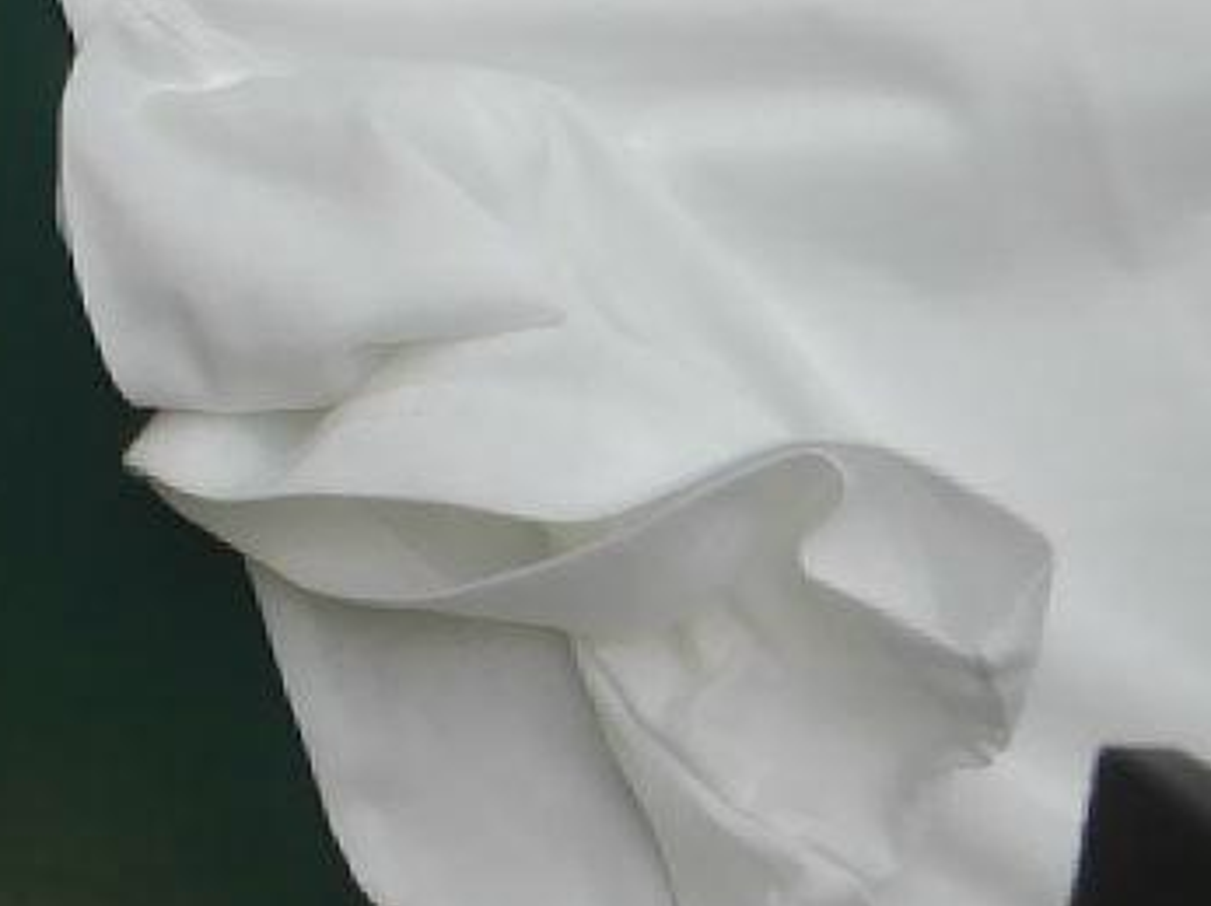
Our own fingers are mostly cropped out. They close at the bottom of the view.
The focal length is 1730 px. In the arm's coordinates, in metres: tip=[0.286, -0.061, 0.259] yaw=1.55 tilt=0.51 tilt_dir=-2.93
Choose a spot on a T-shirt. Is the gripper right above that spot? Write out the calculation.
T-shirt: at (824, 222)
Going straight down, the gripper lands at: (583, 733)
Gap right in the image ~ 0.044 m
Gap up in the image ~ 0.087 m
Image right, in the arm's axes = (cos(yaw), sin(yaw)) = (cos(1.55), sin(1.55)) = (0.021, 1.000)
Image up, in the arm's axes = (-sin(yaw), cos(yaw)) = (-1.000, 0.021)
Move = gap right * image right + gap up * image up = 0.044 * (0.021, 1.000) + 0.087 * (-1.000, 0.021) = (-0.086, 0.046) m
Target = tip + move = (0.286, -0.061) + (-0.086, 0.046) = (0.200, -0.015) m
Distance to move = sqrt((-0.086)**2 + 0.046**2) = 0.098 m
Lined up (within 0.02 m)? 0.098 >= 0.02, so no
